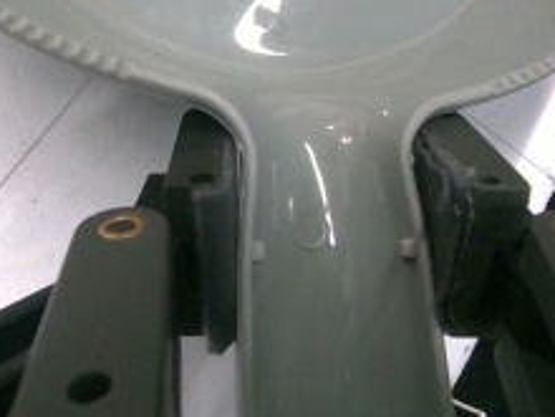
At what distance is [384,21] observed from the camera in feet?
0.395

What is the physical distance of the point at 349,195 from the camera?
9.1 centimetres

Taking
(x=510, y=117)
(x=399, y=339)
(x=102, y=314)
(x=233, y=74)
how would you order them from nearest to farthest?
(x=102, y=314) → (x=399, y=339) → (x=233, y=74) → (x=510, y=117)

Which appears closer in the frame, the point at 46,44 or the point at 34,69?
the point at 46,44

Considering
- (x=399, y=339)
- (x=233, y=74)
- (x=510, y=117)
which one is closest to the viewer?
(x=399, y=339)

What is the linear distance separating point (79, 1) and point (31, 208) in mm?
43

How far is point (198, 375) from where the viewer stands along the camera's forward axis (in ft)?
0.354

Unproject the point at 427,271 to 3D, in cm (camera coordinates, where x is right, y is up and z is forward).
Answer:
(2.4, -1.0, 8.7)

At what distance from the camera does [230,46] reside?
0.113 m

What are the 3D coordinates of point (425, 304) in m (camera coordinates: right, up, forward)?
(0.023, -0.015, 0.086)

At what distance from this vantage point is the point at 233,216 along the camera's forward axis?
8.1 centimetres

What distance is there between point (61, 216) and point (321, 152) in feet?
0.182

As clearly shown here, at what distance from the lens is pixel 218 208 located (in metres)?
0.078

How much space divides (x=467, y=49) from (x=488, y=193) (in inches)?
1.85

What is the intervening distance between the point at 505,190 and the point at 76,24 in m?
0.077

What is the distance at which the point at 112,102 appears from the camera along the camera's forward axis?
11.8 cm

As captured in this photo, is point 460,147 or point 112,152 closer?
point 460,147

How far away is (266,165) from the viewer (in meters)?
0.094

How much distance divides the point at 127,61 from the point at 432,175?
5.2cm

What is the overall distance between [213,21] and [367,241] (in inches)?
2.28

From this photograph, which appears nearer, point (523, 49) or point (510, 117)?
point (523, 49)

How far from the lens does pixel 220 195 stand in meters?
0.078

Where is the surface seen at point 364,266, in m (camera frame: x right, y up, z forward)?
(0.014, -0.009, 0.088)
